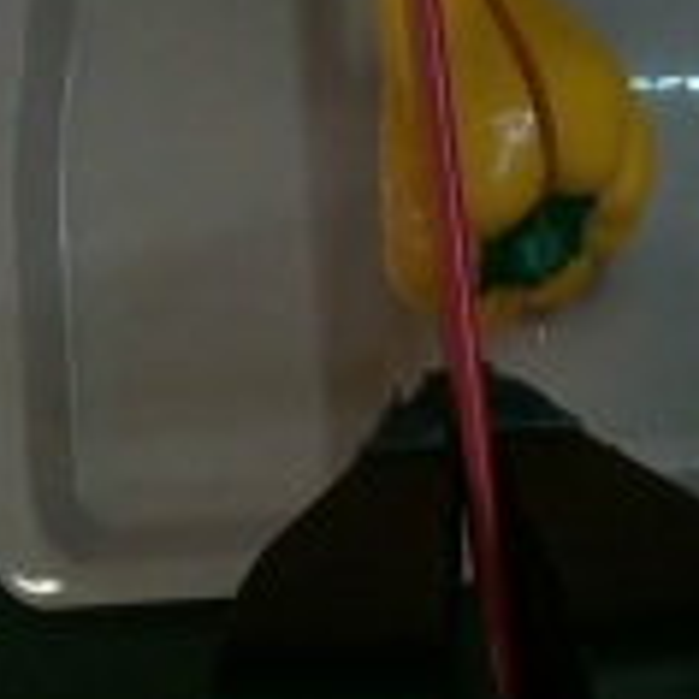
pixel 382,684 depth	2.9 in.
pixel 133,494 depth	8.5 in.
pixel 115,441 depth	8.7 in.
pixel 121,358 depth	8.8 in.
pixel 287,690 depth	2.9 in.
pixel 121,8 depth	9.5 in.
